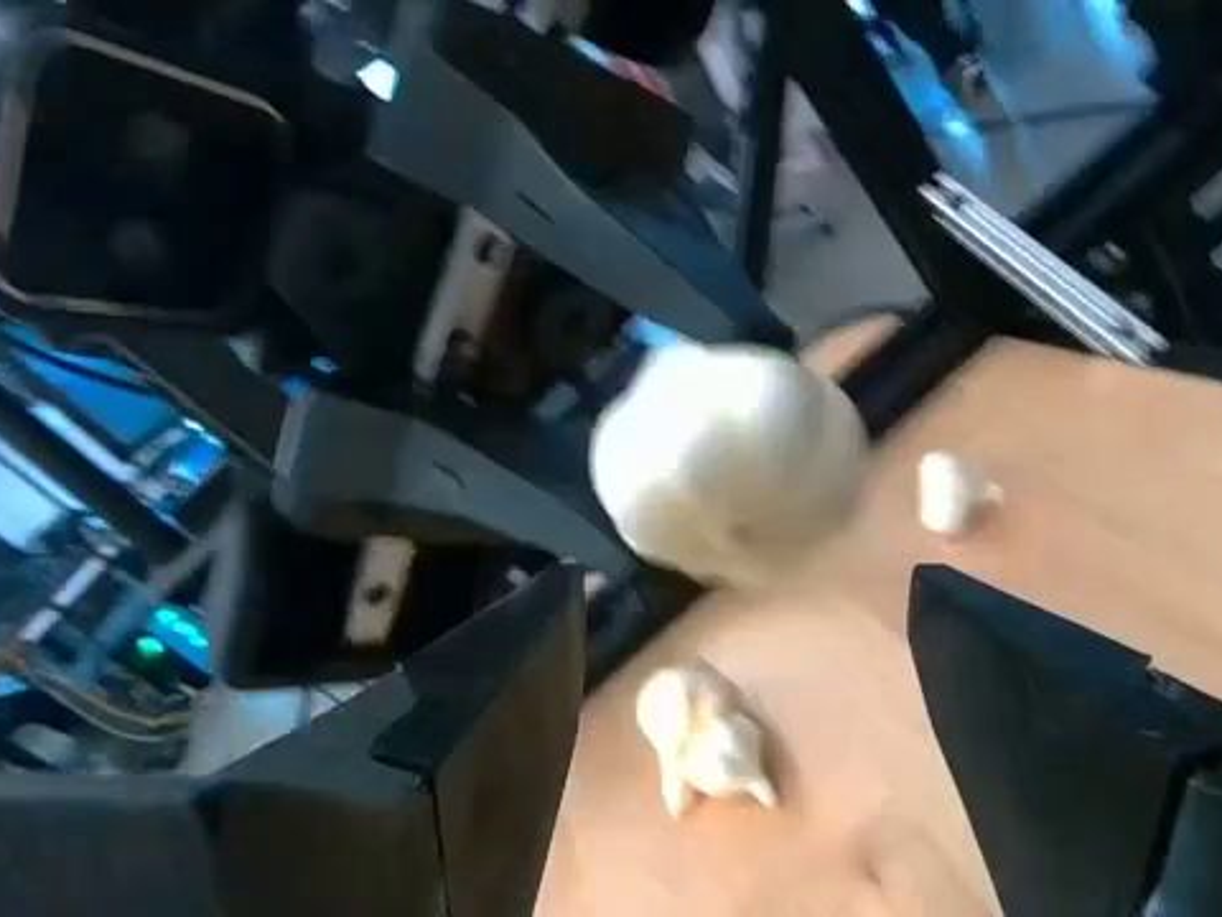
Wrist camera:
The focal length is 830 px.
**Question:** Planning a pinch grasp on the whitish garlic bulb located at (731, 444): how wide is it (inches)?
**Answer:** The whitish garlic bulb located at (731, 444): about 1.4 inches.

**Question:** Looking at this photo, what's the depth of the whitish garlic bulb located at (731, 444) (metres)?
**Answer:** Estimated at 0.099 metres.

